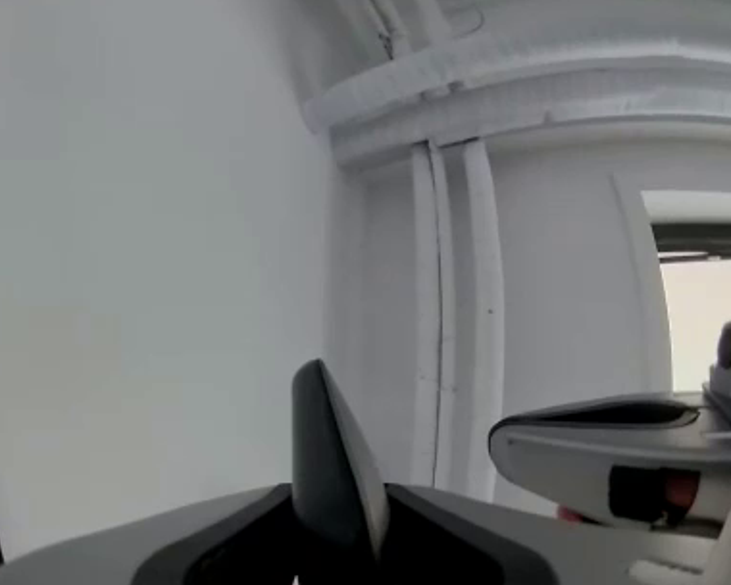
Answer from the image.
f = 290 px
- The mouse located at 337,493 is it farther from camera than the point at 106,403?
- nope
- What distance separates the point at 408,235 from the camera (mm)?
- 1278 millimetres, roughly.
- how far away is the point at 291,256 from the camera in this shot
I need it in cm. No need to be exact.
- Maybe 85 centimetres.
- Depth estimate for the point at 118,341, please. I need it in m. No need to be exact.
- Roughly 0.39 metres from the viewpoint.
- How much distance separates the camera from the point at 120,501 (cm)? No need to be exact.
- About 31 centimetres.
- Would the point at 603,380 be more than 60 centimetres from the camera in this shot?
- yep
